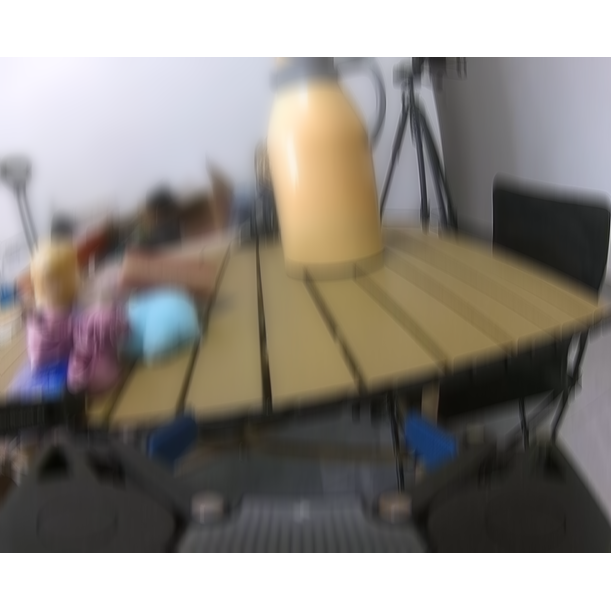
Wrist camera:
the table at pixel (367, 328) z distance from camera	256 millimetres
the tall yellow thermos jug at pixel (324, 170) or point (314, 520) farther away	The tall yellow thermos jug at pixel (324, 170)
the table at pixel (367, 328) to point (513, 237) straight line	534 millimetres
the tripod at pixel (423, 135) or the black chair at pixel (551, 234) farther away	The tripod
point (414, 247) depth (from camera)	480 millimetres
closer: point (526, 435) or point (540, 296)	Point (540, 296)
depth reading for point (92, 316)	237 millimetres
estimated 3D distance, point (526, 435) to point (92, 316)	811 millimetres
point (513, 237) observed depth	572 millimetres
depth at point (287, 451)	300 millimetres
